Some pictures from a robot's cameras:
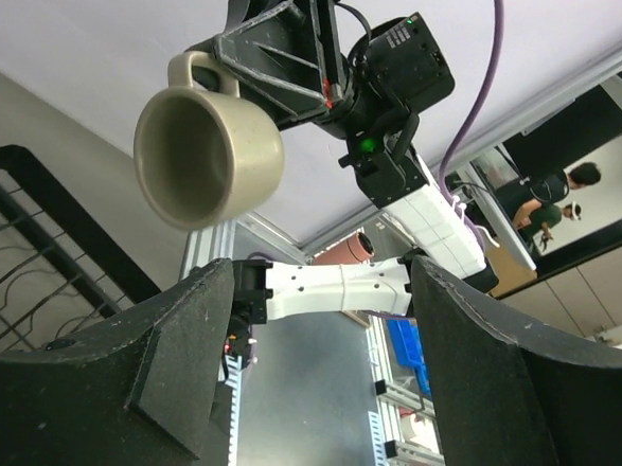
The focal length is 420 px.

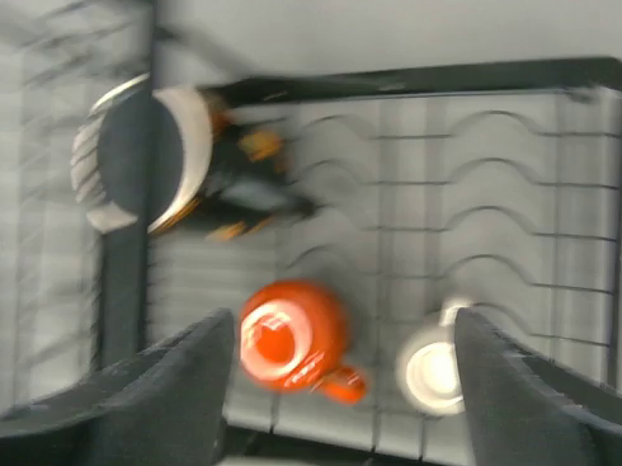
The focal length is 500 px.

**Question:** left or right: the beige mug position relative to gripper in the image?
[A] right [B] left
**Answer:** A

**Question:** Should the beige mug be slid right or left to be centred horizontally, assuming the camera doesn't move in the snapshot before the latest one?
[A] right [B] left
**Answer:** A

